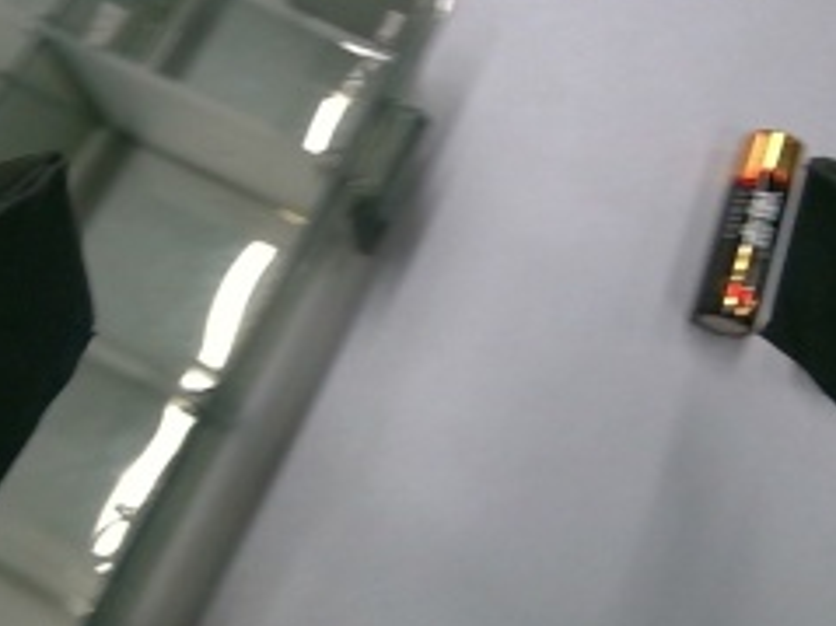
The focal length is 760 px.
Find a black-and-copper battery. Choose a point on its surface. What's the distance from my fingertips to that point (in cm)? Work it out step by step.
Where the fingertips would meet: at (421, 222), depth ≈ 10.8 cm
Black-and-copper battery: at (729, 295), depth ≈ 17.0 cm
Forward = object depth − fingertip depth = 17.0 − 10.8 = 6.2 cm
Right of the fingertips ≈ 7.2 cm
Down from the fingertips ≈ 1.4 cm
Distance = √(forward² + right² + down²) = √(6.2² + 7.2² + 1.4²) = 9.6 cm
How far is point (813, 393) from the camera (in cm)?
17.5
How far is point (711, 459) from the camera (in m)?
0.169
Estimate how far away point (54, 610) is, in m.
0.153
